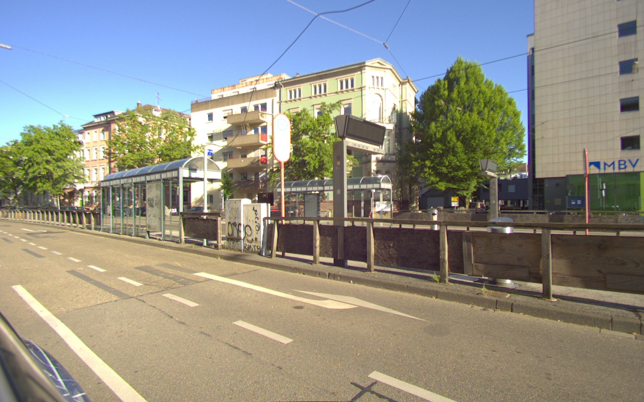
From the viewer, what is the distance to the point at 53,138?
179 ft

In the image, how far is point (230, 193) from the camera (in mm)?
39308

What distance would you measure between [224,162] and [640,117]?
1704 inches

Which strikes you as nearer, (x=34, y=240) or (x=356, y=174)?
(x=34, y=240)

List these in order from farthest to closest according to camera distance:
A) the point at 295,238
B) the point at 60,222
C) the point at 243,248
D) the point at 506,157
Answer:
the point at 506,157 > the point at 60,222 > the point at 243,248 > the point at 295,238

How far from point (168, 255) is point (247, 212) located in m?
2.86

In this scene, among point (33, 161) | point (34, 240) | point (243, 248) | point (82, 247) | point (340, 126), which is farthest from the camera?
point (33, 161)

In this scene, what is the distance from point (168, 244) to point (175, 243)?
0.23 m

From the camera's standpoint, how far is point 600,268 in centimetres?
425

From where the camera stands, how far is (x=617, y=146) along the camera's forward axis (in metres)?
29.7

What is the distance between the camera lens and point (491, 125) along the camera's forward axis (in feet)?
93.4

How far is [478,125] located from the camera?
90.6ft

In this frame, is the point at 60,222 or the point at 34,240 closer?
the point at 34,240

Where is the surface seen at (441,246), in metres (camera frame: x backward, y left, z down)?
(-5.58, -2.08, 0.75)

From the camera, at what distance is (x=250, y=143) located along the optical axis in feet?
135

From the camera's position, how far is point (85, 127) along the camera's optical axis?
59952 mm

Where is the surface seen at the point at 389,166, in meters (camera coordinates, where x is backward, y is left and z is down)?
(-34.75, -7.56, -3.37)

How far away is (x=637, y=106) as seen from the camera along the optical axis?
108 ft

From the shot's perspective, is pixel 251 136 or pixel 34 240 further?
pixel 251 136

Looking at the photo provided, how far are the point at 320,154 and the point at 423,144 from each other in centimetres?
1291

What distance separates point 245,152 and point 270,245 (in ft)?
119

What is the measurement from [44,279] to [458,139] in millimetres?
28801

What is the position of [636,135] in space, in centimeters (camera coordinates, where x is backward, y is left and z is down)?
(-2899, -2770, -546)
